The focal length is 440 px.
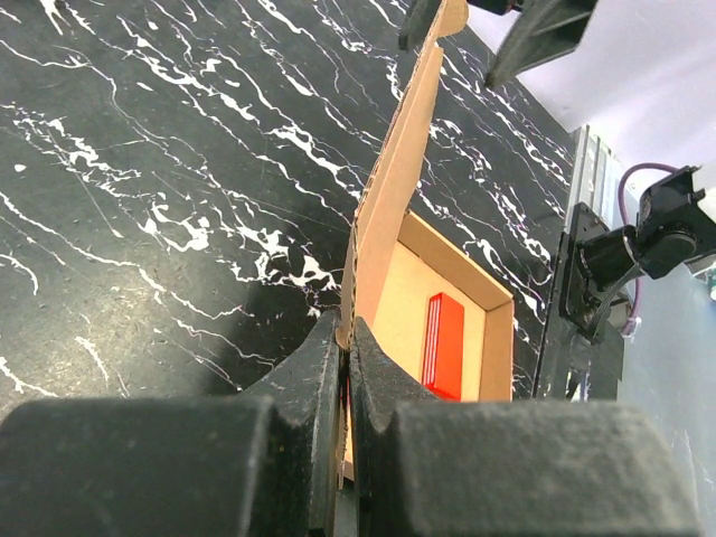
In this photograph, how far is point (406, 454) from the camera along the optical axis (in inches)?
1.27

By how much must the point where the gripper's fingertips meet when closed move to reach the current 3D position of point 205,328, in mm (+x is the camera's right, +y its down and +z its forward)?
(-86, 16, 118)

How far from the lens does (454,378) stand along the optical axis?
331 millimetres

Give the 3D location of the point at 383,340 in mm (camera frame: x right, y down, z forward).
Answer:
(25, 51, 326)

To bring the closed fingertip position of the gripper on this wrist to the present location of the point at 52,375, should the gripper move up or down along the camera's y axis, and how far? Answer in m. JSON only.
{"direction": "down", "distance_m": 0.033}

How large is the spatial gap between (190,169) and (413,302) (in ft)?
0.64

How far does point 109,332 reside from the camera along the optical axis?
238 mm

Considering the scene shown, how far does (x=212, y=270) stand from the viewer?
0.926 feet

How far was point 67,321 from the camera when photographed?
0.752 ft

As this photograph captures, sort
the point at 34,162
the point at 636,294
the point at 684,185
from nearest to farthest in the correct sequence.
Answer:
the point at 34,162
the point at 684,185
the point at 636,294

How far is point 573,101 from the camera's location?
682mm

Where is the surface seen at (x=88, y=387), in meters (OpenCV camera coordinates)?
(-0.135, 0.060, 0.224)

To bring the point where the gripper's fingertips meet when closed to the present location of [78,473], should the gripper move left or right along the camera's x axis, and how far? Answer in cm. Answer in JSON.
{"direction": "left", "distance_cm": 1.7}

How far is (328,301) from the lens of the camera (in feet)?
1.06

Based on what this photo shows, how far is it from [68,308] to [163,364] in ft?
0.19

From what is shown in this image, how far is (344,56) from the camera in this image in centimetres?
43.6

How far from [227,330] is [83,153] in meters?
0.14

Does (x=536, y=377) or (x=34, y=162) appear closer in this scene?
(x=34, y=162)

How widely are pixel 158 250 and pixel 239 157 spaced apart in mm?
98

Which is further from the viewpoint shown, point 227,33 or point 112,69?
point 227,33

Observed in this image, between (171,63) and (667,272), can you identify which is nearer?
(171,63)

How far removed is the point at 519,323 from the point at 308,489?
1.367 feet

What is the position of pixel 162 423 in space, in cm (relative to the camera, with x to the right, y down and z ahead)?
(-1.4, 1.1, 3.3)

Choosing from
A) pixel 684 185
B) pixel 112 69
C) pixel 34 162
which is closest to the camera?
pixel 34 162

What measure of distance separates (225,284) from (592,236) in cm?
49.4

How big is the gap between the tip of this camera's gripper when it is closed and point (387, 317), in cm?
19.0

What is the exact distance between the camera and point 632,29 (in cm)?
58.8
